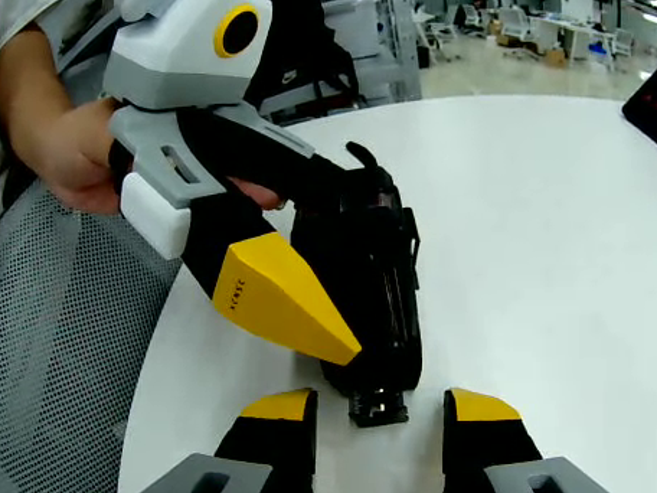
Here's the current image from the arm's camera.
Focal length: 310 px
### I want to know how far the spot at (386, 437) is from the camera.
The camera is 120 millimetres from the spot at (386, 437).

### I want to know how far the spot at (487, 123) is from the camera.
The camera is 309 millimetres from the spot at (487, 123).

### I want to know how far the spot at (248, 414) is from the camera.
The camera is 87 millimetres from the spot at (248, 414).

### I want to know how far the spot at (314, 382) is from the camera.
The camera is 151 millimetres from the spot at (314, 382).

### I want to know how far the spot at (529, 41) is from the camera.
The camera is 2695 millimetres from the spot at (529, 41).

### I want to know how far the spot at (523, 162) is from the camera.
The camera is 239 millimetres from the spot at (523, 162).

